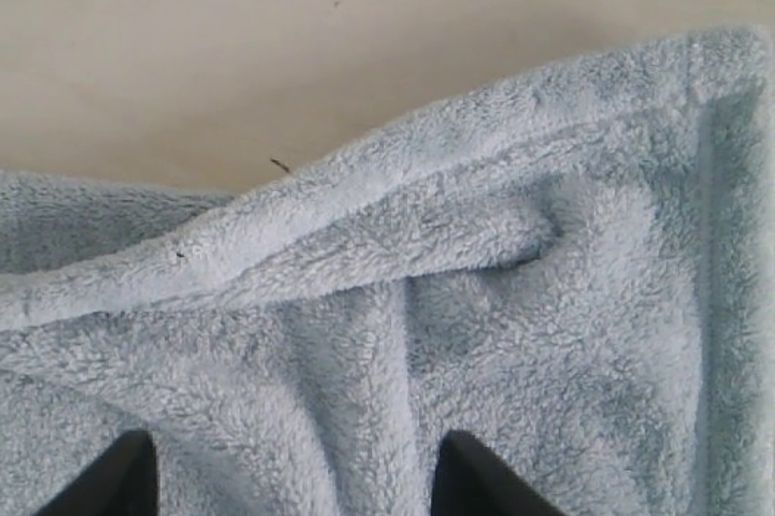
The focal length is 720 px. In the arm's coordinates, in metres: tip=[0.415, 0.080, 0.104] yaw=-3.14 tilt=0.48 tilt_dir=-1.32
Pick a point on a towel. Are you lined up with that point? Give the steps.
Towel: at (531, 266)
Going straight down, the gripper lands at: (336, 434)
Error right in the image ~ 0.059 m
Error up in the image ~ 0.052 m
Image right, in the arm's axes = (cos(yaw), sin(yaw)) = (cos(-3.14), sin(-3.14)) = (-1.000, -0.002)
Image up, in the arm's axes = (-sin(yaw), cos(yaw)) = (0.002, -1.000)
Move = error right * image right + error up * image up = 0.059 * (-1.000, -0.002) + 0.052 * (0.002, -1.000) = (-0.059, -0.052) m
Goal = tip + move = (0.415, 0.080) + (-0.059, -0.052) = (0.356, 0.028) m
Distance to move = sqrt((-0.059)**2 + (-0.052)**2) = 0.079 m
Lined up (within 0.02 m)? 0.079 >= 0.02, so no
